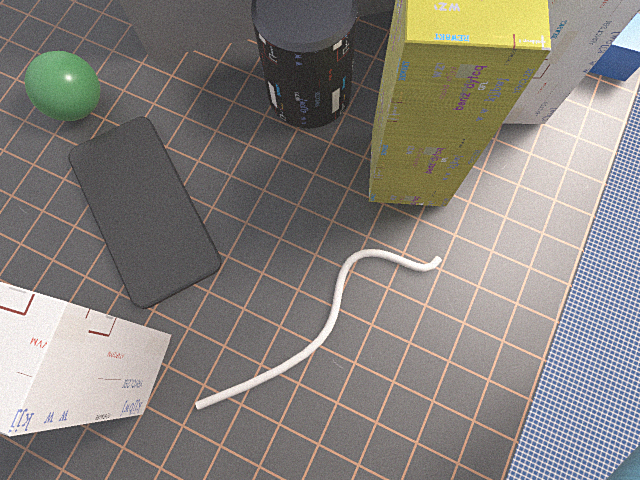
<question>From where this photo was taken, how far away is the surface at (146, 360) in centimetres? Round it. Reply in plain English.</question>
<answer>It's about 34 centimetres away.</answer>
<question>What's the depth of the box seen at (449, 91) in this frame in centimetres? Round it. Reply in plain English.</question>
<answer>About 25 centimetres.</answer>
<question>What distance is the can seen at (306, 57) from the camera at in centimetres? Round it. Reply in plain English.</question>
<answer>Estimated at 33 centimetres.</answer>
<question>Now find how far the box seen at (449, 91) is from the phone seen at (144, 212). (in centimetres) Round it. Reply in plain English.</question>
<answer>Roughly 26 centimetres.</answer>
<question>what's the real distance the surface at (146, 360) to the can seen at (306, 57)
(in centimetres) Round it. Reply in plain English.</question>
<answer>Close to 24 centimetres.</answer>
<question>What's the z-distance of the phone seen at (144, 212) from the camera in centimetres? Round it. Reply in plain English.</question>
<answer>40 centimetres, roughly.</answer>
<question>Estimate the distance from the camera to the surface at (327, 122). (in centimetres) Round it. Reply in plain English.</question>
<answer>Depth: 42 centimetres.</answer>
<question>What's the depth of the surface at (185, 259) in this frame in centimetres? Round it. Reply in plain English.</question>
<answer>The camera is 39 centimetres from the surface at (185, 259).</answer>
